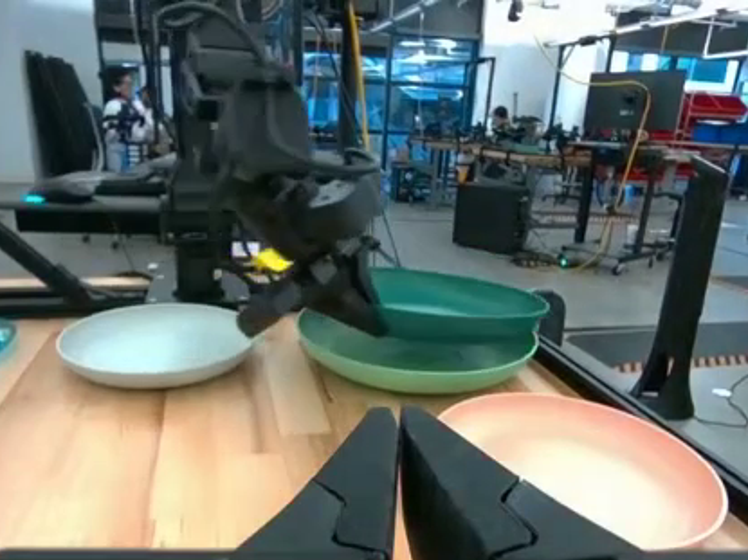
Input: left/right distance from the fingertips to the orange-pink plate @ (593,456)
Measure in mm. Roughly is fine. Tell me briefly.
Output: Roughly 182 millimetres right.
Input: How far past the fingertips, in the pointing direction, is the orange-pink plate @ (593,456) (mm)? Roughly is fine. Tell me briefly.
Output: 296 millimetres in the pointing direction.
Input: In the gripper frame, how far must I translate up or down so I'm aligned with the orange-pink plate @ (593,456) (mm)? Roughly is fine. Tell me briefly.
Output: 200 millimetres down.
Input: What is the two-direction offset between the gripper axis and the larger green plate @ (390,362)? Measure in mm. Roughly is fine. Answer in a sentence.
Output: It's 28 millimetres right and 171 millimetres down in the gripper's frame.
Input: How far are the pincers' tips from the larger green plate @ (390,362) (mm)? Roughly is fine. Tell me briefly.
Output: roughly 447 millimetres
